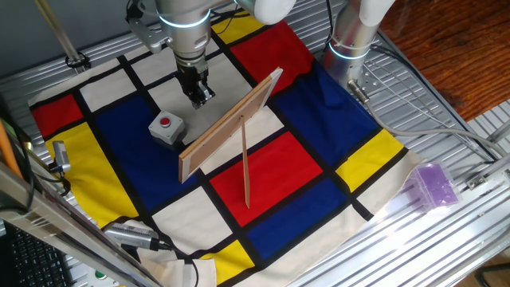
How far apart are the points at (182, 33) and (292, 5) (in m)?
0.214
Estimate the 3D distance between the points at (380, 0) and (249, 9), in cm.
40.2
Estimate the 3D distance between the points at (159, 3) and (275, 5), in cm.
20.5
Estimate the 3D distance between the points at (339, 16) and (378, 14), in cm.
11.0
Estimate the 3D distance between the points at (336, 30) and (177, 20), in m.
0.528
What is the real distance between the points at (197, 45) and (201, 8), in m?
0.084
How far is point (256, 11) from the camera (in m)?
0.641
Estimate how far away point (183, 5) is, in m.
0.639
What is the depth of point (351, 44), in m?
1.028
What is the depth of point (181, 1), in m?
0.631
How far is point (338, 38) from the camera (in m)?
1.041
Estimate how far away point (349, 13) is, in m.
0.960
